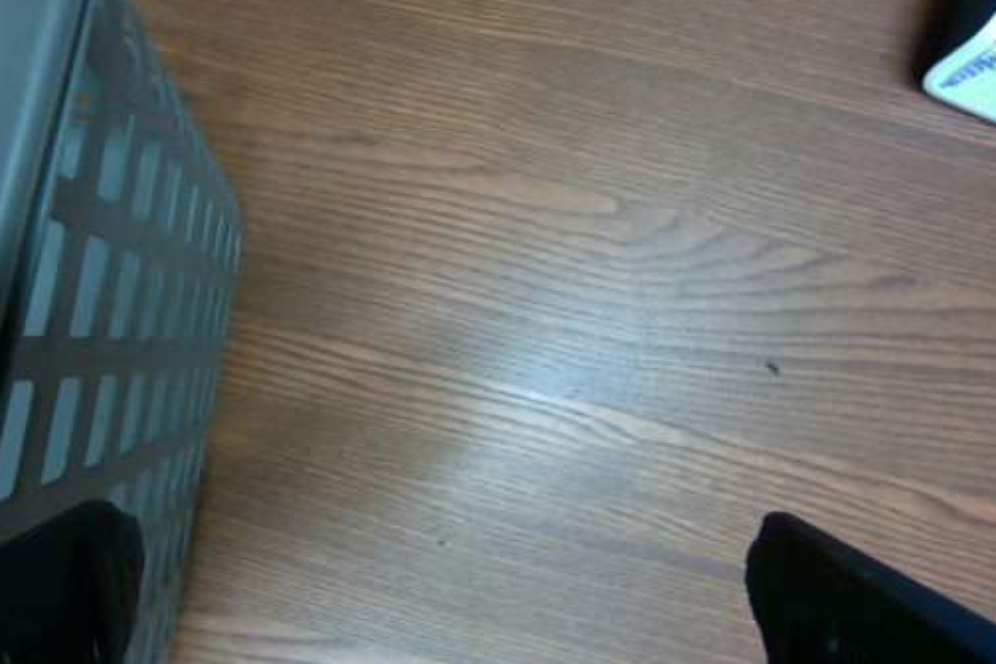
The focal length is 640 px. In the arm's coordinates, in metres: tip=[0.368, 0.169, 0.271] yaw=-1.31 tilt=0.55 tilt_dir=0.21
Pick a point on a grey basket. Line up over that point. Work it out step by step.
Grey basket: pixel (22, 212)
Going straight down, the gripper lands at: (422, 420)
Gap right in the picture ≈ -0.069 m
Gap up in the picture ≈ 0.052 m
Picture right, in the arm's axes = (cos(yaw), sin(yaw)) = (cos(-1.31), sin(-1.31)) = (0.258, -0.966)
Picture up, in the arm's axes = (-sin(yaw), cos(yaw)) = (0.966, 0.258)
Move = gap right × picture right + gap up × picture up = -0.069 × (0.258, -0.966) + 0.052 × (0.966, 0.258) = (0.032, 0.080) m
Goal = tip + move = (0.368, 0.169) + (0.032, 0.080) = (0.400, 0.249) m
Distance to move = √(0.032² + 0.080²) = 0.086 m
Lined up to begin with (within 0.02 m)? 0.086 ≥ 0.02, so no
